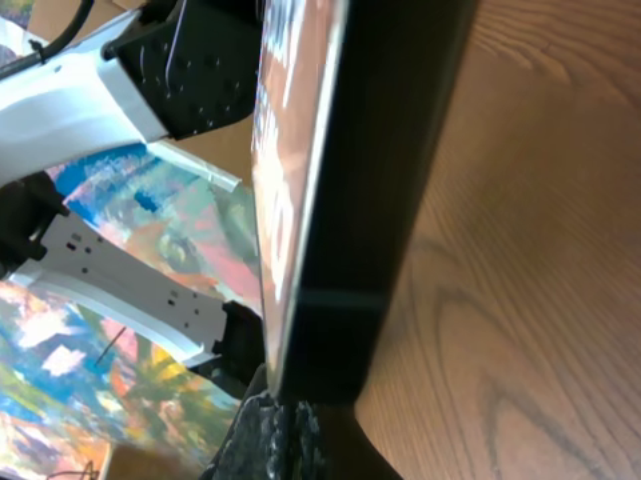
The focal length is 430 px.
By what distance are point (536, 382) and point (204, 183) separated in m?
0.816

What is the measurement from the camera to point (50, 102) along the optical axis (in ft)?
0.812

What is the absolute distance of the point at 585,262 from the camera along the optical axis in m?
0.324

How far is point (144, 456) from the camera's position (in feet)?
5.056

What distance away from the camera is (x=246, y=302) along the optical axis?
117.3cm

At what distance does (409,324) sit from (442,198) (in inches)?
5.78

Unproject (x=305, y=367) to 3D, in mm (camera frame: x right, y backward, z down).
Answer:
(-3, -66, 19)

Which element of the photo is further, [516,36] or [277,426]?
[516,36]

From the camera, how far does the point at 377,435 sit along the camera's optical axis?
42.1 cm

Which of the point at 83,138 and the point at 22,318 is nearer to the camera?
the point at 83,138

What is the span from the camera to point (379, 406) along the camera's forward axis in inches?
17.12

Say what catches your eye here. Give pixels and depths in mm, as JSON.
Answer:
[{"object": "phone", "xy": [382, 200], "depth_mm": 54}]

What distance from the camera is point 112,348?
1.238m

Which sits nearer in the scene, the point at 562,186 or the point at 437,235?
the point at 562,186

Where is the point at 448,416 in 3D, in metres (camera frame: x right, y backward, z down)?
(0.103, -0.364, 0.144)

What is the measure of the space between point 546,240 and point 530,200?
0.046 metres

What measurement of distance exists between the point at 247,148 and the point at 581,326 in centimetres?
75.4

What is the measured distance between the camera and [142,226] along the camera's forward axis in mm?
1012
